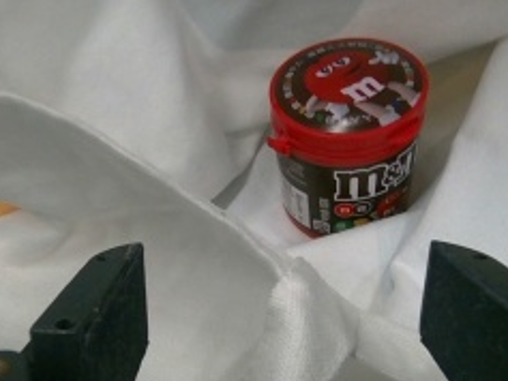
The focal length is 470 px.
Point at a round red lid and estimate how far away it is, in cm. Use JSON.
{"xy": [350, 84], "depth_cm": 18.5}
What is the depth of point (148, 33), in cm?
22.4
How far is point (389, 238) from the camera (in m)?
0.198
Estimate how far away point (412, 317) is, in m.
0.174
